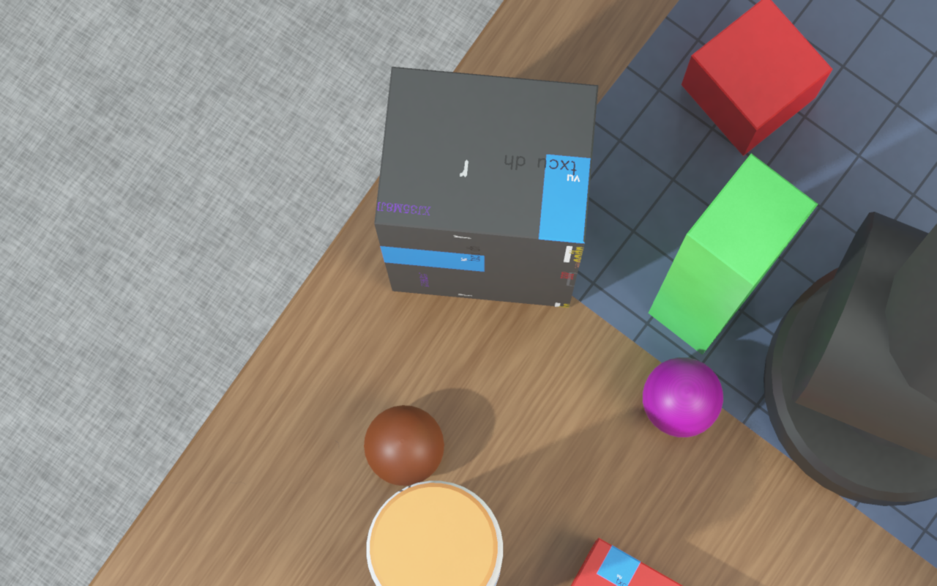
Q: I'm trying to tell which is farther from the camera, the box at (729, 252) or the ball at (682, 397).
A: ball
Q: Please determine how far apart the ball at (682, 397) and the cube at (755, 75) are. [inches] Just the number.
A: 6.5
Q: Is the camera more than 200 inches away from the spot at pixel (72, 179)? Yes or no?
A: no
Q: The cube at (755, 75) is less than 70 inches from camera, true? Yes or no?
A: yes
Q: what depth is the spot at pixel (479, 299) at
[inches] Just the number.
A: 36.9
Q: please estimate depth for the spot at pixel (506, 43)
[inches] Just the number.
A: 37.9
